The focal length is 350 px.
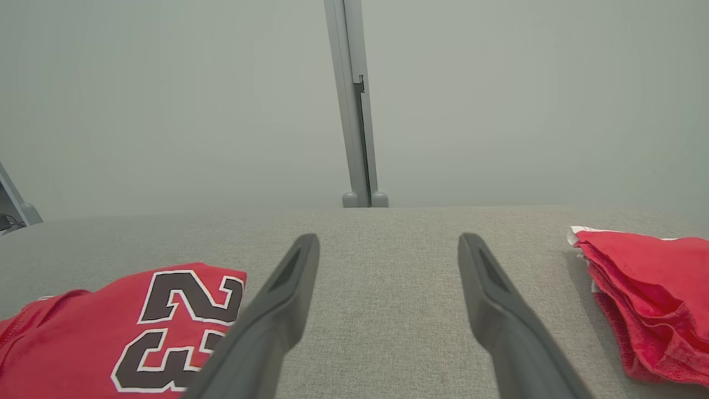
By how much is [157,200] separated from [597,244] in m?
1.01

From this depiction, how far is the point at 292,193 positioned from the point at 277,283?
0.81 m

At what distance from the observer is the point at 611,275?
0.25 metres

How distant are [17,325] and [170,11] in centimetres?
67.9

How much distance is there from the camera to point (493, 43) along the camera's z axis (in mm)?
637

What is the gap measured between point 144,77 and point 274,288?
909 mm

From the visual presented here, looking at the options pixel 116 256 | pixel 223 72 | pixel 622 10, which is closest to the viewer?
pixel 116 256

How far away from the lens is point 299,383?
0.815 feet

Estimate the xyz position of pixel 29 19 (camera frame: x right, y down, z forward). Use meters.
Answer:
(-0.732, -0.403, 0.803)

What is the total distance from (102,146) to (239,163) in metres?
0.37

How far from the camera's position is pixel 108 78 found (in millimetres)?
834

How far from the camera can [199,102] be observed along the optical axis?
817mm

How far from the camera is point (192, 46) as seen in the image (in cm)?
76.3

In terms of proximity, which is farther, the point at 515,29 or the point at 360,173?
the point at 360,173

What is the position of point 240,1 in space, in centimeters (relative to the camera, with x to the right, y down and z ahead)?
(-22.5, -39.0, 70.4)

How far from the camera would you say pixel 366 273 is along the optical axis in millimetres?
349

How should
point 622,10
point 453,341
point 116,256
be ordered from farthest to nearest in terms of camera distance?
1. point 622,10
2. point 116,256
3. point 453,341

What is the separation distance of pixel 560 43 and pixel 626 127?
0.22 meters

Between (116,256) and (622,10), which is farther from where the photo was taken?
(622,10)

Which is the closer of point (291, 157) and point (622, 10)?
point (622, 10)

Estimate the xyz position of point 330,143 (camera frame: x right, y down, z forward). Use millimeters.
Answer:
(-59, -130, 803)

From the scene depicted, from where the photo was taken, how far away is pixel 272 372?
0.07 metres

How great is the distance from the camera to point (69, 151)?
37.40 inches
